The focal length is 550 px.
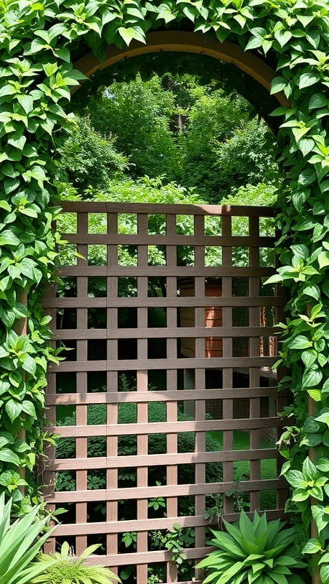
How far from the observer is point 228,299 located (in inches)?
123

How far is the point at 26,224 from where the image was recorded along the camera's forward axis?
242 cm

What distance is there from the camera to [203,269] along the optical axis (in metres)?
3.10

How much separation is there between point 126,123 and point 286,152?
1031 cm

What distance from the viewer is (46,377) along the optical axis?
9.51 ft

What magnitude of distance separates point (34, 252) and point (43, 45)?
880 mm

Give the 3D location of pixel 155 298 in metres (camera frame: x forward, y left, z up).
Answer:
(3.03, 0.05, -0.04)

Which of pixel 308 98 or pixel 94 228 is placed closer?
pixel 308 98

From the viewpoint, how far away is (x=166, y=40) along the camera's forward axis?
2.82m

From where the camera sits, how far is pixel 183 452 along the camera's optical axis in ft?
11.9

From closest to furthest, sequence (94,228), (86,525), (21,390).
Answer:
(21,390) → (86,525) → (94,228)

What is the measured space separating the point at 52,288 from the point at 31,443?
80 cm

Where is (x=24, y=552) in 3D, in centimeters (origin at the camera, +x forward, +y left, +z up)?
(220, 56, -104)

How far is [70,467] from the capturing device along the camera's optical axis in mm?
2833

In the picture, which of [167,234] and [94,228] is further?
[94,228]

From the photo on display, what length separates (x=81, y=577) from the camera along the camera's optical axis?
249cm

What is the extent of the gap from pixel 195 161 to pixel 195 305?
9.86m

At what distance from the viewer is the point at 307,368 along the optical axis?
2447 mm

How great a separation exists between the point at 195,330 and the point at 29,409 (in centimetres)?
108

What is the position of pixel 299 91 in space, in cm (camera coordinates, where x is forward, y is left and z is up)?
(251, -61, 91)

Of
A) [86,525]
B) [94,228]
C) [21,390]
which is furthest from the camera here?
[94,228]

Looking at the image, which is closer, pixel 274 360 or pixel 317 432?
pixel 317 432

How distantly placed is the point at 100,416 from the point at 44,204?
194cm
